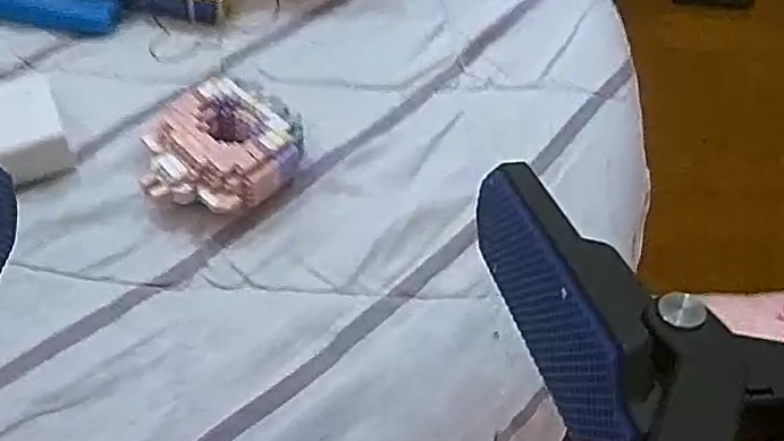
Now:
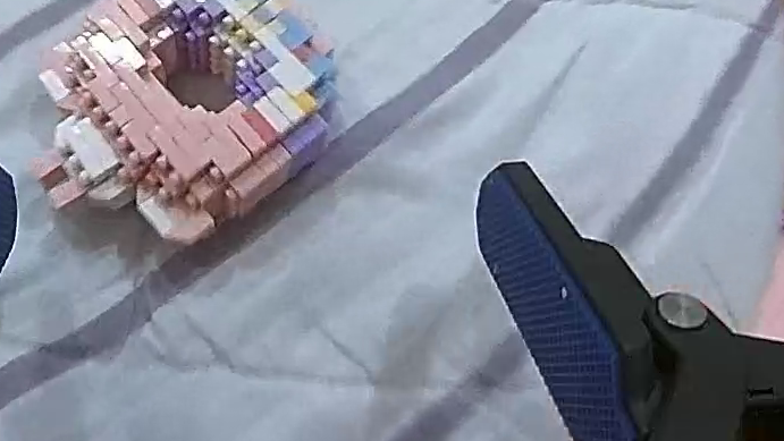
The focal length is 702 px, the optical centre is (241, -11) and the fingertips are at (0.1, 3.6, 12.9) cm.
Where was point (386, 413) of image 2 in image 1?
[345, 308]
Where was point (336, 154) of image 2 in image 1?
[307, 175]
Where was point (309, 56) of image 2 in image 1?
[288, 118]
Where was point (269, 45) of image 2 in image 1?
[265, 112]
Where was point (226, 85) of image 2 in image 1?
[243, 133]
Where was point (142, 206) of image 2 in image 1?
[201, 194]
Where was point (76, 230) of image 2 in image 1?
[163, 220]
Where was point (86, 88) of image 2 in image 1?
[169, 137]
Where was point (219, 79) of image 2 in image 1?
[240, 135]
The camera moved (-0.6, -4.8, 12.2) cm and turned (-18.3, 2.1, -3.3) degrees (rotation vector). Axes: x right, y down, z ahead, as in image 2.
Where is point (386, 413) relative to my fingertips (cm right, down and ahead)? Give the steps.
In image 1: (345, 308)
Lens distortion: large, but it has little effect on this depth
With the camera's turn undone = (345, 308) rotated by (18.3, -2.1, 3.3) degrees = (300, 68)
Parallax in y = 68 - 413 = -345 px
Pixels from centre = 68 - (-11) = 79 px
Depth = (focal length * move down - pixels from centre * move ahead) / parallax = (702 * (-4.8) - 79 * 12.2) / (-345) = (-3369.6 - 963.8) / (-345) = -4333.4 / (-345) = 12.6 cm
Right of the camera ~ 3.1 cm
Down from the camera ~ 8.9 cm
Offset = (right, down, depth) - fingertips = (3.1, 8.9, 12.6) - (0.1, 3.6, 12.9) = (3.0, 5.3, -0.3) cm
Between the fingers? no
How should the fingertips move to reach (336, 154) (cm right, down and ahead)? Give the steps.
In image 1: (307, 175)
Lens distortion: small
With the camera's turn undone = (307, 175) rotated by (18.3, -2.1, 3.3) degrees = (275, -51)
Parallax in y = -51 - 154 = -205 px
Pixels from centre = -51 - (-11) = -40 px
Depth = (focal length * move down - pixels from centre * move ahead) / parallax = (702 * (-4.8) - (-40) * 12.2) / (-205) = (-3369.6 - (-488)) / (-205) = -2881.6 / (-205) = 14.1 cm
Right of the camera = (x - centre x) * depth / focal length = (336 - 241) * 14.1 / 702 = 1.9 cm
Down from the camera = (y - centre y) * depth / focal length = (154 - (-11)) * 14.1 / 702 = 3.3 cm
Offset = (right, down, depth) - fingertips = (1.9, 3.3, 14.1) - (0.1, 3.6, 12.9) = (1.8, -0.3, 1.2) cm
Between the fingers? maybe
